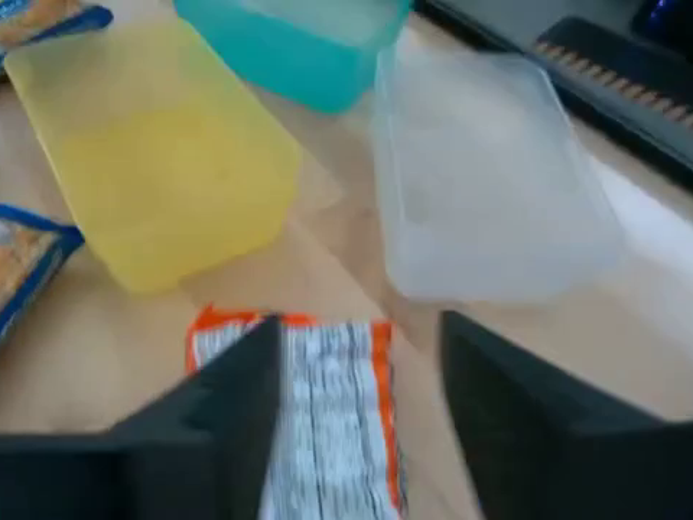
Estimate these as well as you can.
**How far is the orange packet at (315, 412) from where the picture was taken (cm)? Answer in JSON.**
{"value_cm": 23.7}

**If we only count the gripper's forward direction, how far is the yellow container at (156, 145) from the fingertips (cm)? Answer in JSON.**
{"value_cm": 26.5}

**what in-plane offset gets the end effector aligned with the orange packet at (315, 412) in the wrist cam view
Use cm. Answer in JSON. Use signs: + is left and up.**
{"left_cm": 1.1, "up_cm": -9.9}

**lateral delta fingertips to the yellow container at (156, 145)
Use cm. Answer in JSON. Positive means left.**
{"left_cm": 13.2}

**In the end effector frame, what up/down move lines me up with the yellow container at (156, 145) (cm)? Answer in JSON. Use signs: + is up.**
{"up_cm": 1.4}

